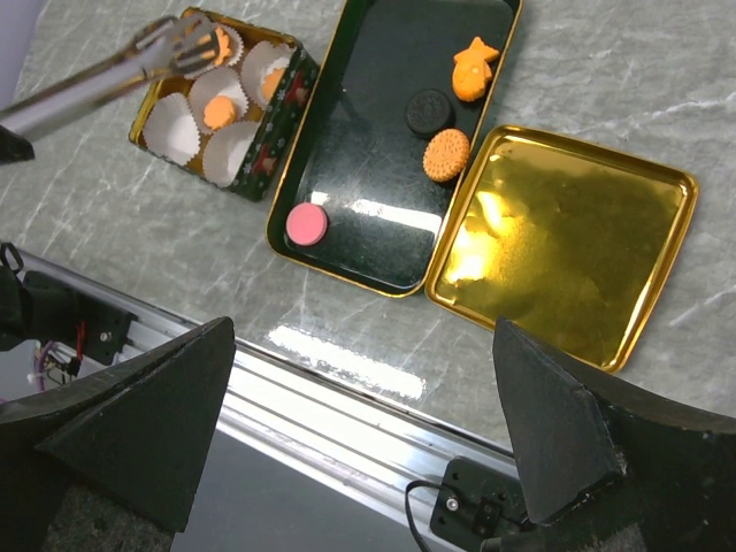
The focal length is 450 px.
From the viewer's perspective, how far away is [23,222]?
0.644 meters

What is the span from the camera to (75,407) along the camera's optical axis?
7.5cm

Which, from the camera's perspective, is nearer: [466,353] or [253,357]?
[466,353]

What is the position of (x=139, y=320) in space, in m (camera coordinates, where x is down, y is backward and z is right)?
(0.057, -0.543, -0.287)

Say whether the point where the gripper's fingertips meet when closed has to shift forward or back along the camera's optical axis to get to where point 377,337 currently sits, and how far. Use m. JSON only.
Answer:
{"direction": "forward", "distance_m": 0.288}

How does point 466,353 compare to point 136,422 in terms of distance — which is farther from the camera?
point 466,353

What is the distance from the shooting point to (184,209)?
54.0 cm

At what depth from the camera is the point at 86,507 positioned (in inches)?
2.98

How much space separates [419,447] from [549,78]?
357 millimetres

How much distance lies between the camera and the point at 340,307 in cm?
45.4

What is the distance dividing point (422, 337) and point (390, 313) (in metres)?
0.039

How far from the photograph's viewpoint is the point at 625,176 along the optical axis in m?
0.376

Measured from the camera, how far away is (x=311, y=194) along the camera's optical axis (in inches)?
18.73

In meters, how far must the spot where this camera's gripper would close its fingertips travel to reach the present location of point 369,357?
0.295

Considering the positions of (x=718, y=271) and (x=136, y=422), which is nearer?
(x=136, y=422)

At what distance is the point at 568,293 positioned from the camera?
0.380m

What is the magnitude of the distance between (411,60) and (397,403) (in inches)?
13.39

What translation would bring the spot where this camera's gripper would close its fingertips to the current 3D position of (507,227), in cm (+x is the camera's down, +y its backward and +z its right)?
(-6.0, -25.4, 12.2)

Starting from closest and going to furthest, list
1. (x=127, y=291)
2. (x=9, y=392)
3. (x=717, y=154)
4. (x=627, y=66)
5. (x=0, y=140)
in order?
(x=0, y=140) → (x=717, y=154) → (x=627, y=66) → (x=127, y=291) → (x=9, y=392)

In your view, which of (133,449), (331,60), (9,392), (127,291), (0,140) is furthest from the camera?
(9,392)

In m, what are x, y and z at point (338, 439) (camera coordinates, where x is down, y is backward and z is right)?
(0.161, -0.437, -0.037)

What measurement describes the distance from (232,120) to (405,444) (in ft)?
1.282

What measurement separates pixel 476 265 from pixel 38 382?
582 mm

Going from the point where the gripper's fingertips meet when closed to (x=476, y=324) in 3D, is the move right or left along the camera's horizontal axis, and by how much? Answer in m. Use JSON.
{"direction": "right", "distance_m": 0.095}

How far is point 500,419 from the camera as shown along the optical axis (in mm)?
389

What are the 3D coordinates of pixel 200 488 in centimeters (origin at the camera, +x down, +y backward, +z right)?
(23.1, -48.2, -19.0)

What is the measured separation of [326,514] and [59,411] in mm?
416
